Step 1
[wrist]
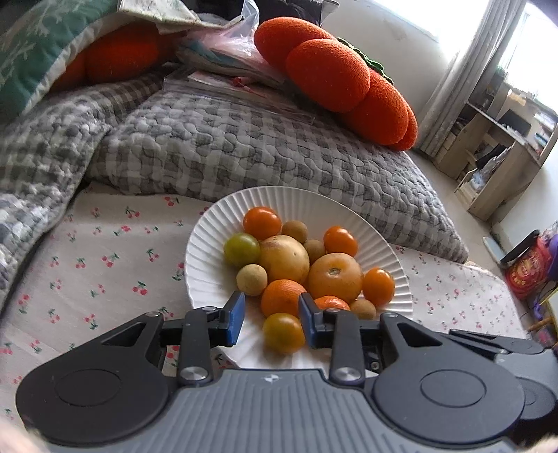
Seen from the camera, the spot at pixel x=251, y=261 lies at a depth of 21 cm.
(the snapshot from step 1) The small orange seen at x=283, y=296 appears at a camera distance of 19 cm.
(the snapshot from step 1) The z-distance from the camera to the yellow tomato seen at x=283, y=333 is 17 cm.
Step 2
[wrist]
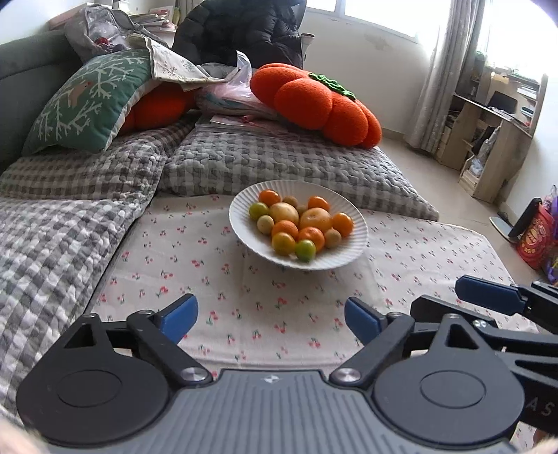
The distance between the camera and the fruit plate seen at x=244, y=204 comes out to 41 cm.
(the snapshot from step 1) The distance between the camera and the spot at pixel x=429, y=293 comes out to 30 cm.
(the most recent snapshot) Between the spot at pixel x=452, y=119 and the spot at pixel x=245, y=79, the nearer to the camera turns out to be the spot at pixel x=245, y=79.
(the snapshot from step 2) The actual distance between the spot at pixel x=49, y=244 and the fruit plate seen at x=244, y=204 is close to 30 cm.
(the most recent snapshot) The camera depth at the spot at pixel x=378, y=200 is 49 cm.
